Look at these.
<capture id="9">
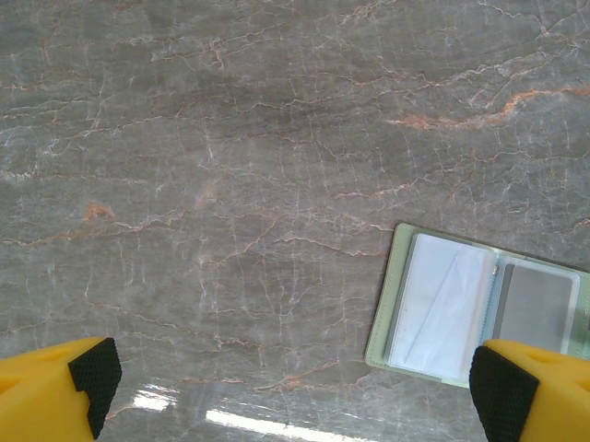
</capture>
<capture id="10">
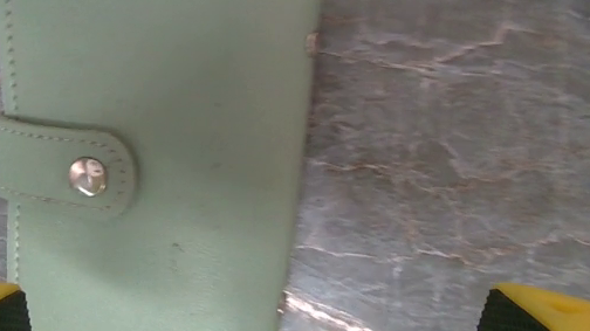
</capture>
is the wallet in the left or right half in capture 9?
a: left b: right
b: right
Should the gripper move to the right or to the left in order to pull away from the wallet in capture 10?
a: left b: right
b: right
